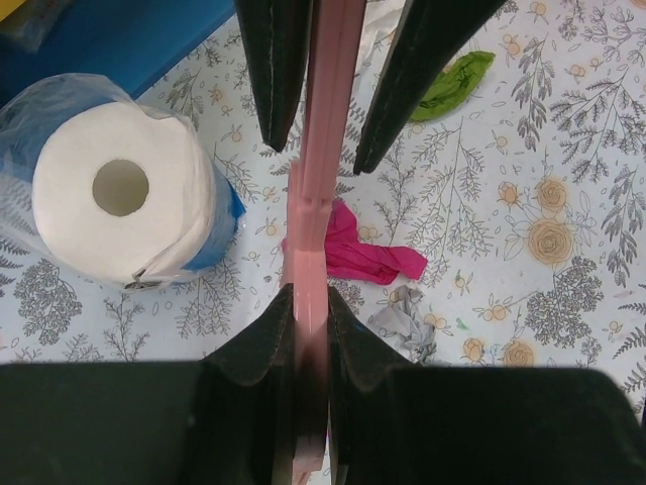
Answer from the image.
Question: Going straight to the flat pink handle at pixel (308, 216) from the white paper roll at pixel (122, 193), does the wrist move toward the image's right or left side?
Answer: right

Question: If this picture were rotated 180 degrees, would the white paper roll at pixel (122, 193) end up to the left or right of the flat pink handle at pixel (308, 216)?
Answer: right

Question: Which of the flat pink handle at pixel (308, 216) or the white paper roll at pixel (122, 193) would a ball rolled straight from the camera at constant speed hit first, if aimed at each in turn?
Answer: the flat pink handle

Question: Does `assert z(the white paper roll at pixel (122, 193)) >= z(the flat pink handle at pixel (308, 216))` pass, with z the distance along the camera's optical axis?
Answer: yes

